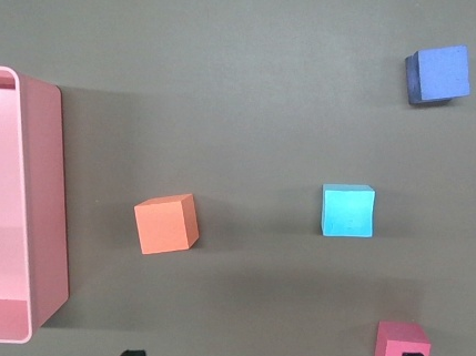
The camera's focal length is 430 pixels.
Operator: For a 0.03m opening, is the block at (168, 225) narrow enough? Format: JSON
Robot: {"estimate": false}
